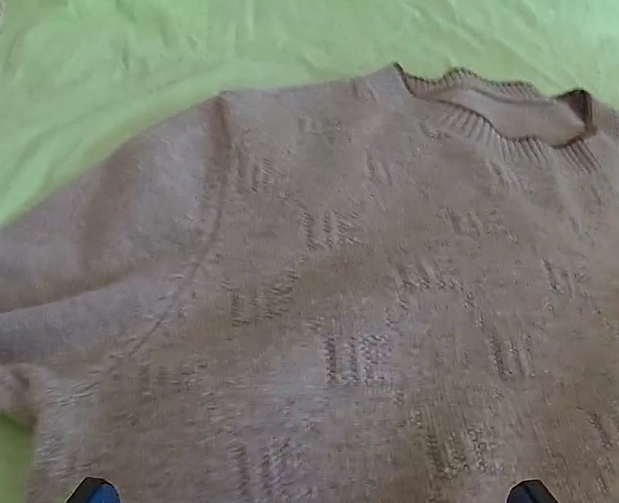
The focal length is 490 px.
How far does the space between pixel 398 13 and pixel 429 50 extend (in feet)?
0.161

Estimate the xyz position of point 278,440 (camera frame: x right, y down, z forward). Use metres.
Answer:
(-0.010, 0.059, 0.145)

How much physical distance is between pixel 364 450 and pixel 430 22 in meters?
0.349

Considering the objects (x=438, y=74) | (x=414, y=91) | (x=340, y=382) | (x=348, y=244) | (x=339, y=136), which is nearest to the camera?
(x=340, y=382)

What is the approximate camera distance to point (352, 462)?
143mm

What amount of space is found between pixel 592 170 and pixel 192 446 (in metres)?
0.266

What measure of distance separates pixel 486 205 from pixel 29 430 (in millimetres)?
224

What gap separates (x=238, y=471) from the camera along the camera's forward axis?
138 millimetres

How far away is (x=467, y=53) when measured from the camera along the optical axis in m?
0.355

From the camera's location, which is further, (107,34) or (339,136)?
(107,34)

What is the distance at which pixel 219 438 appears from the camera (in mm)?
144

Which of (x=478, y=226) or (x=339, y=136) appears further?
(x=339, y=136)

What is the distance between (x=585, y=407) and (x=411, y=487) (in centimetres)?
7.5

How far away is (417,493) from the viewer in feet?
0.444

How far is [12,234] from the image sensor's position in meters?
0.229

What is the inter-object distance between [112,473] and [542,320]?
0.555 ft

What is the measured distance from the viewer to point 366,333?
0.174m

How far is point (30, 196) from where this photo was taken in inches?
9.81

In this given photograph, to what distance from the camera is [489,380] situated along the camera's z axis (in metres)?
0.163

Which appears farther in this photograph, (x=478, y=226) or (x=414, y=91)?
(x=414, y=91)

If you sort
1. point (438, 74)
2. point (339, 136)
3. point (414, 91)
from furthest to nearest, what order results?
point (438, 74) → point (414, 91) → point (339, 136)

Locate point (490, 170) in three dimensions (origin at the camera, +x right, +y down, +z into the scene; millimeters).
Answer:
(94, -45, 246)

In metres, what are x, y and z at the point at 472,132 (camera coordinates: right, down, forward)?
(0.092, -0.071, 0.267)
